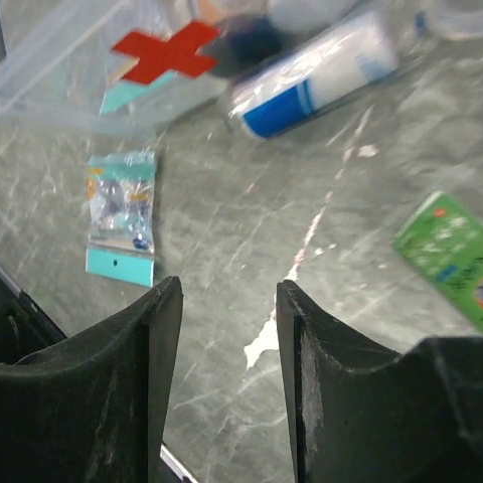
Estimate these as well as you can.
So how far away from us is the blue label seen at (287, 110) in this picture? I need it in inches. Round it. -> 8in
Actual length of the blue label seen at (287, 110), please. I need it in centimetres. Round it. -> 4cm
